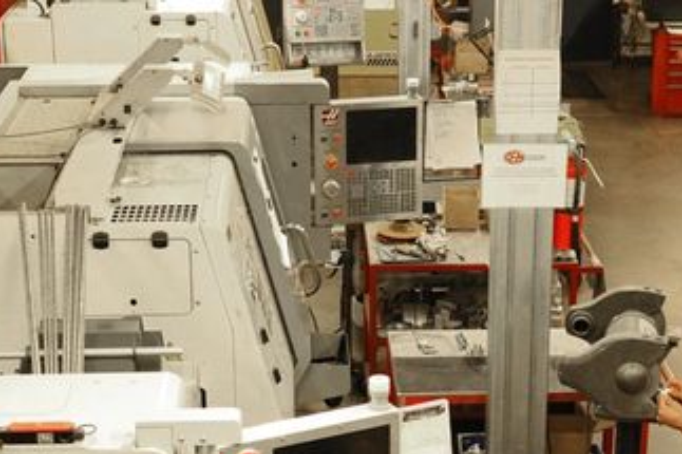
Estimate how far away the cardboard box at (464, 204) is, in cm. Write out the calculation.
Edge pixels: (462, 183), (462, 231)
True span ≈ 22.5 cm
Span in pixels = 231 − 183 = 48 px
Focal length ≈ 1580 px
Distance = focal length × true span ÷ span in pixels = 1580 × 22.5 ÷ 48 = 740.6 cm
